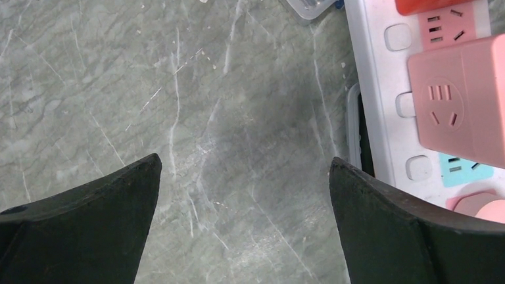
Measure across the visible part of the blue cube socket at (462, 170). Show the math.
True size ≈ 3.5 cm
Edge pixels: (441, 170), (493, 170)
Size in the image = 493 − 441 = 52 px
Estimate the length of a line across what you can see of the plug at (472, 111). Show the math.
True size ≈ 5.7 cm
Edge pixels: (472, 41), (472, 160)
Size in the image = 160 − 41 = 119 px
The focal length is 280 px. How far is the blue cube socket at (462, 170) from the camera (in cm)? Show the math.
Depth = focal length × true size / size in the image = 280 × 3.5 / 52 = 18.8 cm
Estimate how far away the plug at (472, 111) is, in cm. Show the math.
Depth = focal length × true size / size in the image = 280 × 5.7 / 119 = 13.4 cm
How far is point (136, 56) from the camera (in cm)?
25.1
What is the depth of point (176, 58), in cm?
24.9
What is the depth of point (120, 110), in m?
0.25
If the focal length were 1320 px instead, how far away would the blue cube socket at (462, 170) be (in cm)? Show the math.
Depth = focal length × true size / size in the image = 1320 × 3.5 / 52 = 88.8 cm
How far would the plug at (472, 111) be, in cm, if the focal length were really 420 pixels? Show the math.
Depth = focal length × true size / size in the image = 420 × 5.7 / 119 = 20.1 cm
